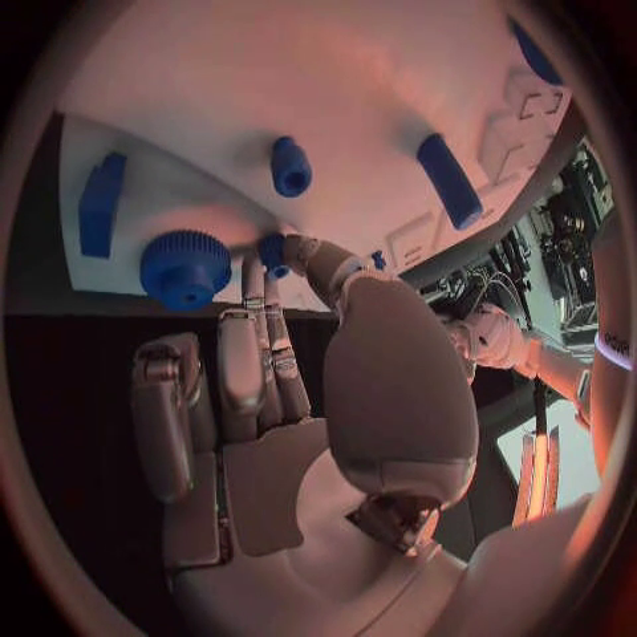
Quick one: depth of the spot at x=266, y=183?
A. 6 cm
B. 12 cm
A.
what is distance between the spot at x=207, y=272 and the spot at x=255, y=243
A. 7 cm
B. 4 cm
B.
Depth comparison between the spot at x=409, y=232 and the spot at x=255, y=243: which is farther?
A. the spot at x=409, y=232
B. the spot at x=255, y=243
A.
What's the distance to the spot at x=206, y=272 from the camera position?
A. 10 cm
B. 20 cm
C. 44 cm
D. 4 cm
A.
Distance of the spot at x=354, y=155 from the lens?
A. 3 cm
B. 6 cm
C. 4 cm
B.
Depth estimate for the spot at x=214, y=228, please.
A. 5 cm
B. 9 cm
B.
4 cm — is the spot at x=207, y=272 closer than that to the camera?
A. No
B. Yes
A.
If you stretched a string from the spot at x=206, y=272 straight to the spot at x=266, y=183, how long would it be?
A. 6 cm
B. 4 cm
A.
